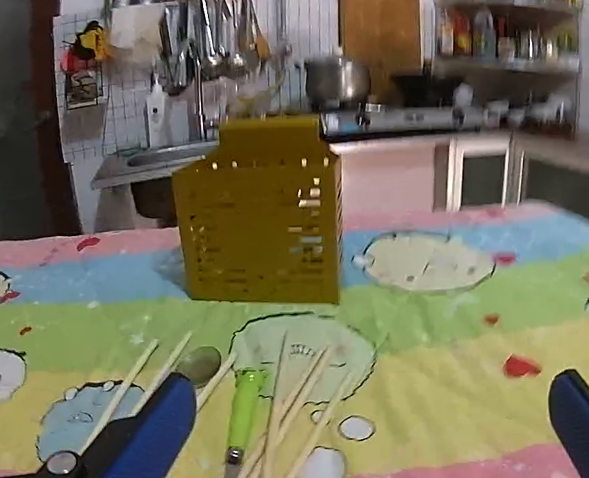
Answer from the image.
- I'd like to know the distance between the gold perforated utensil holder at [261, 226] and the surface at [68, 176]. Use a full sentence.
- Going straight from the gold perforated utensil holder at [261, 226] to the surface at [68, 176] covers 150.9 centimetres.
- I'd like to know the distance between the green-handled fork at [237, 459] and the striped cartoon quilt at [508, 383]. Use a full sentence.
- Going straight from the green-handled fork at [237, 459] to the striped cartoon quilt at [508, 383] covers 18.3 centimetres.
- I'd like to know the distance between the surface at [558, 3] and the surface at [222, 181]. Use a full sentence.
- Going straight from the surface at [558, 3] to the surface at [222, 181] covers 202.7 centimetres.
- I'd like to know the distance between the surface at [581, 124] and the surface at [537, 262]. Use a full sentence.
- Going straight from the surface at [581, 124] to the surface at [537, 262] covers 184.1 centimetres.
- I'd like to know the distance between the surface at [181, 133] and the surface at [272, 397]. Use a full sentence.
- Going straight from the surface at [181, 133] to the surface at [272, 397] covers 154.7 centimetres.
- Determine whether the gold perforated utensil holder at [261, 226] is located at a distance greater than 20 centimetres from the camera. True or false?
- True
